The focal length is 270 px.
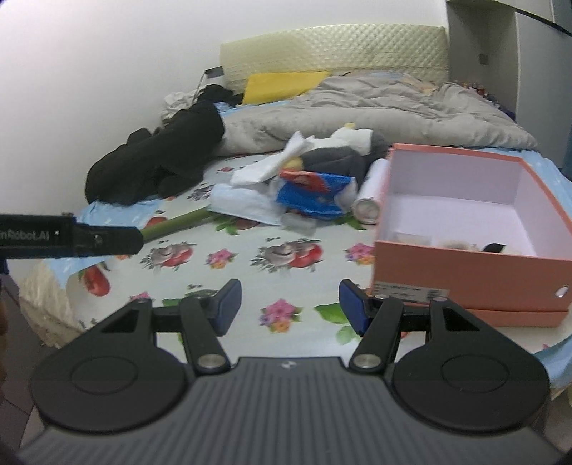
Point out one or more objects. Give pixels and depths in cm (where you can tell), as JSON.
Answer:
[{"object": "grey duvet", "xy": [375, 107]}, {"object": "black garment", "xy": [157, 161], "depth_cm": 70.5}, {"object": "white roll", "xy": [372, 190], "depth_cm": 48.4}, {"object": "open orange box", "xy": [465, 265], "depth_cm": 23.0}, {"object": "green stick", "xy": [175, 222], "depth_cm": 56.3}, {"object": "yellow pillow", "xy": [282, 84], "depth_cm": 171.9}]

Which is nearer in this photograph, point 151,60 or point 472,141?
point 472,141

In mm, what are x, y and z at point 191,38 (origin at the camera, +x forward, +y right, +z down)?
(1796, -858, -1615)

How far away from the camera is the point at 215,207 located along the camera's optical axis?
1.820 feet

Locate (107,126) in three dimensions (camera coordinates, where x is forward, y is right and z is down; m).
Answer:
(1.312, -1.146, -0.612)

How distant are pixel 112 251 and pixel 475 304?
0.359 metres

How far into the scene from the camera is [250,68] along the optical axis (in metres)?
1.851

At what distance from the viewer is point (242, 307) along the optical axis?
37.0 cm

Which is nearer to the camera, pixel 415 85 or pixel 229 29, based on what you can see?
pixel 415 85

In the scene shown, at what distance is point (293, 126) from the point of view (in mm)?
816

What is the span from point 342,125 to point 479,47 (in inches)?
71.77

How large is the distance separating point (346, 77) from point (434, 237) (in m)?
1.064

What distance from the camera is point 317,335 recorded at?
1.030ft

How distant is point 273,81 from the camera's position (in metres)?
1.755

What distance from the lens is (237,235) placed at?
1.721 ft

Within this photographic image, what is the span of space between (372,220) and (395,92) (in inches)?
31.32

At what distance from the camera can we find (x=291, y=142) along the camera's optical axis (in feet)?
1.709

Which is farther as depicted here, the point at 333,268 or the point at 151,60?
the point at 151,60
